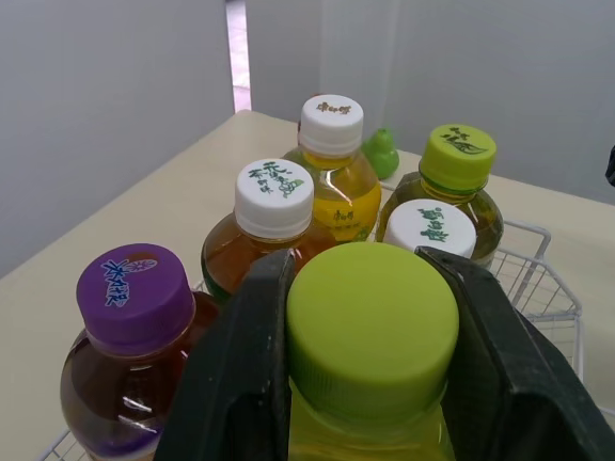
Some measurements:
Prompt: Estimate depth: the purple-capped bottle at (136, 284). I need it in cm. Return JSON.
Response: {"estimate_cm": 12.7}

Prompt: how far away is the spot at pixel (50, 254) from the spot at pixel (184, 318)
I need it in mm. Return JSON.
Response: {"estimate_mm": 516}

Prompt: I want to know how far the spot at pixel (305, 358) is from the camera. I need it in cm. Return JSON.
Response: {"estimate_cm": 7.1}

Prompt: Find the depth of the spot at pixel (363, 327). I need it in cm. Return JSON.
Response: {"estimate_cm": 7.2}

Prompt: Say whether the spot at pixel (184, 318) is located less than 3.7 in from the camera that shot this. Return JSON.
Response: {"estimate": false}

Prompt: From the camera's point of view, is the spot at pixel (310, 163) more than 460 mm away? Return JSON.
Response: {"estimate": false}

